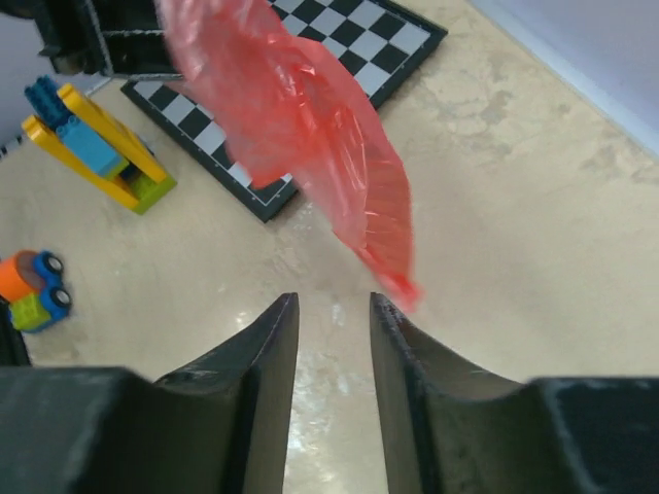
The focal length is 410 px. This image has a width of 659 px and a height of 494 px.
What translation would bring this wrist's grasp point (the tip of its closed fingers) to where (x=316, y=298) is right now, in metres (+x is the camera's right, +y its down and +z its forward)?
(-0.021, 0.031, 0.286)

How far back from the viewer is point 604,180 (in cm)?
41.0

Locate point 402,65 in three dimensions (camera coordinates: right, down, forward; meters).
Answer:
(0.076, -0.222, 0.476)

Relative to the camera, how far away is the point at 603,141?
1.384ft

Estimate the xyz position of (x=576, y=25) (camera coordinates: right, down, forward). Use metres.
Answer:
(0.265, -0.254, 0.444)

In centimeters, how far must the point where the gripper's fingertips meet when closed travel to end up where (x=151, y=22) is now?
18.1

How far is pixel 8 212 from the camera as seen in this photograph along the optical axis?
0.565m

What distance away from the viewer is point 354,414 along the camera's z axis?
0.393 metres

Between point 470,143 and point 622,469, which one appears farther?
point 470,143

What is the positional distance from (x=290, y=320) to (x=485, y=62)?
1.576 ft

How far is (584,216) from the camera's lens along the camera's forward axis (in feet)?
1.322

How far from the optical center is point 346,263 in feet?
1.443

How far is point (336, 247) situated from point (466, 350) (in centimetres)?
17.1

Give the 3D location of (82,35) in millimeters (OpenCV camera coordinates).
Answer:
(-135, -116, 213)

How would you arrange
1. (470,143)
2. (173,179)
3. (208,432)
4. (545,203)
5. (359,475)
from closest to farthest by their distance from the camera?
(208,432)
(359,475)
(545,203)
(470,143)
(173,179)

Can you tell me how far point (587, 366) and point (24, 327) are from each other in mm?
599

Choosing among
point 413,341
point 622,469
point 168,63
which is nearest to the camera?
point 622,469

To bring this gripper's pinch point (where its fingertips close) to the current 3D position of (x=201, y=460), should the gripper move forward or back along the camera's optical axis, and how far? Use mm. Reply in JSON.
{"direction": "back", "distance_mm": 100}

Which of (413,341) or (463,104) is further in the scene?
(463,104)

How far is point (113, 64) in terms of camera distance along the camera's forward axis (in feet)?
0.716

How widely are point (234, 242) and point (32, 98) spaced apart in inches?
9.95

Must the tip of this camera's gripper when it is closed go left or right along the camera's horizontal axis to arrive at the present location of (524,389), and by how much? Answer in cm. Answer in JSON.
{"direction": "right", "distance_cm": 1.7}

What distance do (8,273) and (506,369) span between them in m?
0.551

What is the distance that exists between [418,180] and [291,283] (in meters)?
0.181

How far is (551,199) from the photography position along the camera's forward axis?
41.5cm

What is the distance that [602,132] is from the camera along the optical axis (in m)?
0.426

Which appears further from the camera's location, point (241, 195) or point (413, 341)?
point (241, 195)
